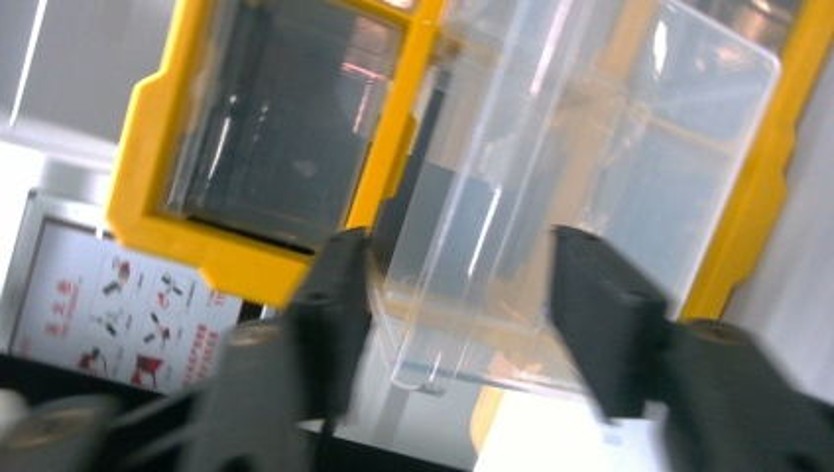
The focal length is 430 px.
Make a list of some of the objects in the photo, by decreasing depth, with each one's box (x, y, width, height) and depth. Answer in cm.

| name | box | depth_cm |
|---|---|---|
| framed instruction sign | [0, 191, 244, 202] | 129.9 |
| yellow plastic frame | [681, 0, 153, 321] | 22.0 |
| yellow plastic frame | [106, 0, 337, 307] | 18.9 |

